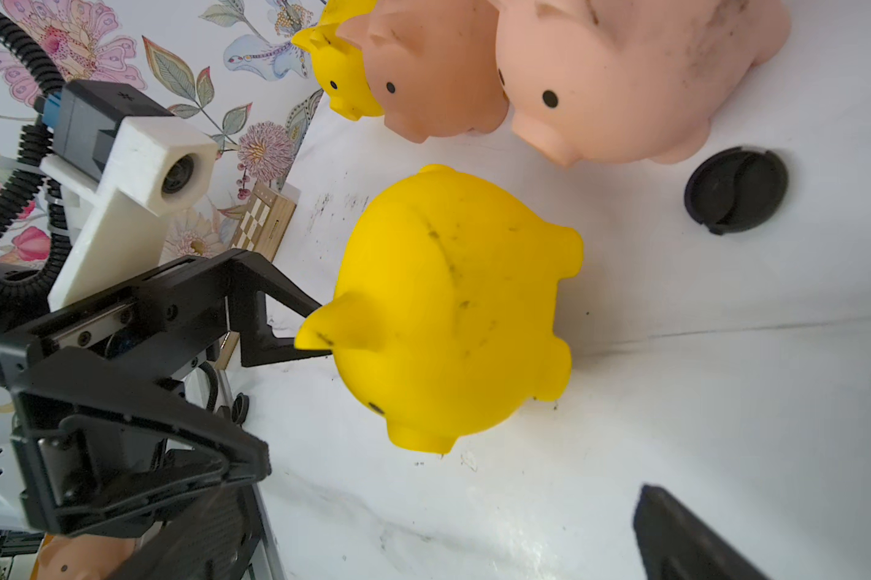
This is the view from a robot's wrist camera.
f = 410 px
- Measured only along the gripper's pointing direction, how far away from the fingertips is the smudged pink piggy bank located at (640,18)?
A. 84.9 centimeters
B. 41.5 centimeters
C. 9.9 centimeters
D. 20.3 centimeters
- C. 9.9 centimeters
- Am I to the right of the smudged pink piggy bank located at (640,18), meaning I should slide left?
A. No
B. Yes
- A. No
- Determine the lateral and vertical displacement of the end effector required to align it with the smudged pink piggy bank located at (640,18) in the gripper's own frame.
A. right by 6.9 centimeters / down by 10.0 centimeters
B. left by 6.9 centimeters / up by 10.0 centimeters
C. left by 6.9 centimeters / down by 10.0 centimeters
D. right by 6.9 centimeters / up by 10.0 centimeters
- D. right by 6.9 centimeters / up by 10.0 centimeters
